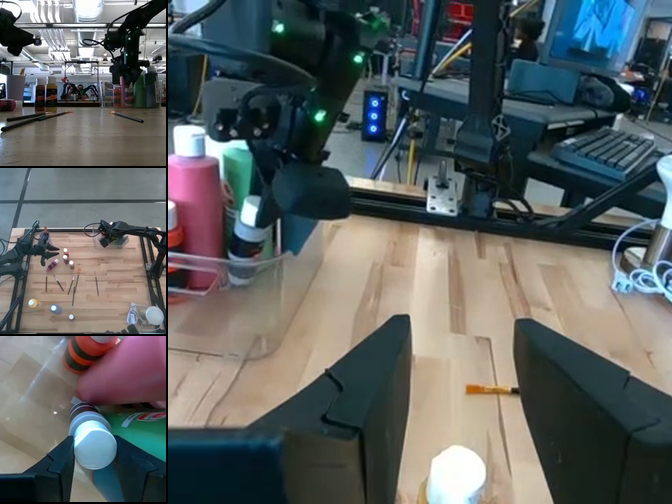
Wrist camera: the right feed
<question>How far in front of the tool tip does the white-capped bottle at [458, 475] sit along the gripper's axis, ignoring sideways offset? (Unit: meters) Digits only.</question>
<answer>0.071</answer>
